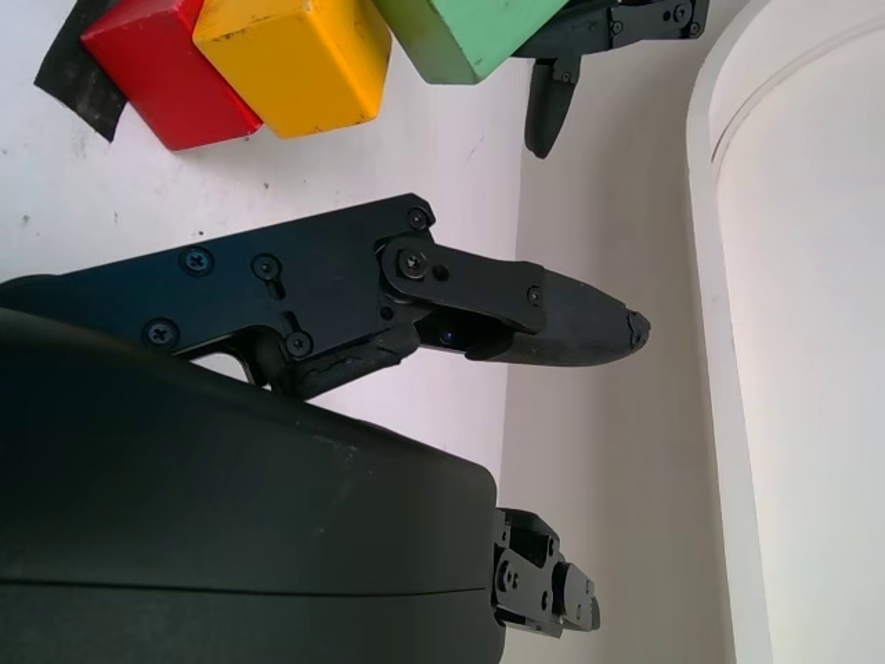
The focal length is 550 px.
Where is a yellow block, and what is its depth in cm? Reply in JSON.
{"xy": [306, 61], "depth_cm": 17.7}
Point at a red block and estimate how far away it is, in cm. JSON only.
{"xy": [140, 42], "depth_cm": 18.7}
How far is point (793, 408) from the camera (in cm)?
55.9
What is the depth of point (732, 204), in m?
0.682
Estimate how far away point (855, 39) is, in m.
0.745
